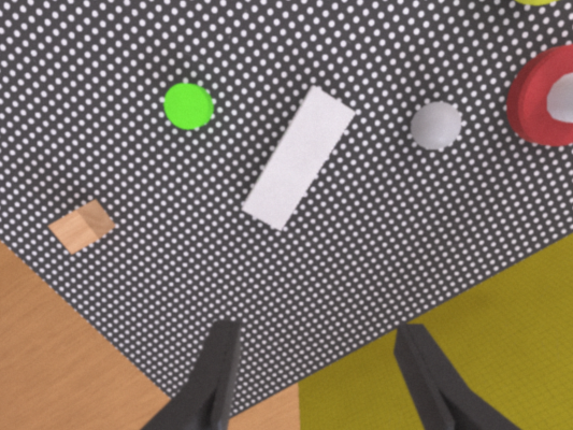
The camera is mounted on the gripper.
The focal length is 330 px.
> checking depth order, the block seen at (x=298, y=157) or the spot at (x=14, y=296) nearer the camera?
1: the spot at (x=14, y=296)
2: the block seen at (x=298, y=157)
2: the block seen at (x=298, y=157)
> Estimate depth: the spot at (x=97, y=29).
1: 0.080 meters
2: 0.042 meters
3: 0.297 meters
4: 0.155 meters
3: 0.297 meters
> From the camera, how far is the spot at (x=445, y=86)?
1: 0.212 meters
2: 0.469 meters
3: 0.316 meters
3: 0.316 meters
> Camera-to-cylinder seen at (x=188, y=105) range?
1: 0.575 meters
2: 0.298 meters
2: 0.298 meters
> Find the distance between the spot at (x=119, y=180) and the camera.
1: 0.173 meters
2: 0.344 meters
3: 0.087 meters
2: 0.344 meters
